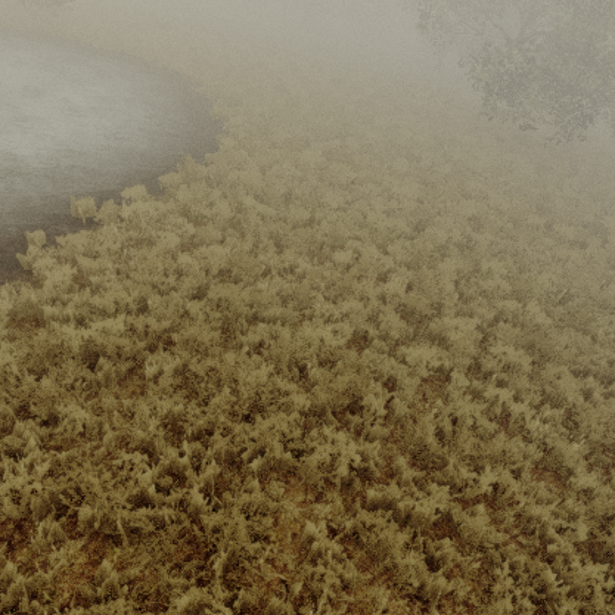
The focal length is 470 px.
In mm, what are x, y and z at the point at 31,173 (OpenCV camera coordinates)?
(-6092, -2967, 10178)

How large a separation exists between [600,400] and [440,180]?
9.23 m

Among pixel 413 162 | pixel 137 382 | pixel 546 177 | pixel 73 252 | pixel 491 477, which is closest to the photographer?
pixel 491 477

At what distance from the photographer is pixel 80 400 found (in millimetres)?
5318

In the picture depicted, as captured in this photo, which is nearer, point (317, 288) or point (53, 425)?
point (53, 425)

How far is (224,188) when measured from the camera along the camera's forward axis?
1095cm

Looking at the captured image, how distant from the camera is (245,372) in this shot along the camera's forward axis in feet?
18.8

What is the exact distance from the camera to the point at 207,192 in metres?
10.6

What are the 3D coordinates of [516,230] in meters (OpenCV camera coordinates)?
(5.57, -2.06, 12.78)

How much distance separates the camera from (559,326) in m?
9.99

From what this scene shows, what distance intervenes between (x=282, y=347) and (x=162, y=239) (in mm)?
3176

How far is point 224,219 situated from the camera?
9.90m

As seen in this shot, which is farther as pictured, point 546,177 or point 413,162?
point 546,177

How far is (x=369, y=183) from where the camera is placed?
1328cm

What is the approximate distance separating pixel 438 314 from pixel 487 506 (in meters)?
3.88

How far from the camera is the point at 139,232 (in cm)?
871

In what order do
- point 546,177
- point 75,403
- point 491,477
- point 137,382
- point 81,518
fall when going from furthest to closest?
point 546,177 > point 137,382 > point 491,477 > point 75,403 > point 81,518

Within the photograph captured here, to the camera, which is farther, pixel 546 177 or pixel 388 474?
pixel 546 177

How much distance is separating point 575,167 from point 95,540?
75.8ft

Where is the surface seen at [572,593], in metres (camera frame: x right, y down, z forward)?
(2.85, 3.08, 5.21)

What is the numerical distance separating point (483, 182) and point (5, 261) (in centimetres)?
1427

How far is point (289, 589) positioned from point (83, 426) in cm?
290
